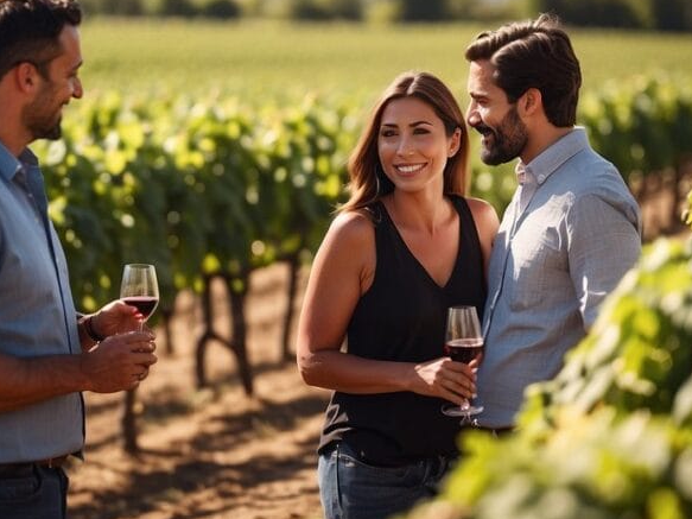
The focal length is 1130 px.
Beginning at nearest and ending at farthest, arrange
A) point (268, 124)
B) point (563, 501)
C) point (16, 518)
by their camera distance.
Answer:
point (563, 501) → point (16, 518) → point (268, 124)

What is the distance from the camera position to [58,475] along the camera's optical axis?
2843 millimetres

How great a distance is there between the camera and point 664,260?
2.09m

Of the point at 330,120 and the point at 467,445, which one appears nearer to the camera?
the point at 467,445

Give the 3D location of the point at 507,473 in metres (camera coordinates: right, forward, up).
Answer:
(0.23, 1.64, -0.30)

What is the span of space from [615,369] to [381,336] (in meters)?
1.02

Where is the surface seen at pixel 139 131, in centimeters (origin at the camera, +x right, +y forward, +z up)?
(-137, 742, 85)

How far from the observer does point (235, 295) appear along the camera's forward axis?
837cm

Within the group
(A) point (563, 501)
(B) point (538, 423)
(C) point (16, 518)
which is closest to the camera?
(A) point (563, 501)

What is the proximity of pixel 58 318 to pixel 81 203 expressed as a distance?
408cm

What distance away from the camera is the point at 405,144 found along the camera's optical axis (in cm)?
307

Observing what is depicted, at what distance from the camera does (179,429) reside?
8032mm

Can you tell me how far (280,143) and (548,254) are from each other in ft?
19.2

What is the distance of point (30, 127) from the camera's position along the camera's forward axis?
108 inches

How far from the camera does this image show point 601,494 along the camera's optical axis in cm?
165

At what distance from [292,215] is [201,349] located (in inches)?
51.0

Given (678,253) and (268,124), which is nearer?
(678,253)

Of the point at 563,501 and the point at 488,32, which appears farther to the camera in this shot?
the point at 488,32

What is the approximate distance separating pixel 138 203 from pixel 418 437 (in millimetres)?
4621

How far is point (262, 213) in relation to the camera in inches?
332

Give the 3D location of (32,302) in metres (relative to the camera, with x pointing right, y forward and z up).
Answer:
(-0.75, 2.67, -0.10)

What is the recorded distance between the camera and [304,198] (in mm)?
8622

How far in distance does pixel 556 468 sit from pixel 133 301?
1.64m
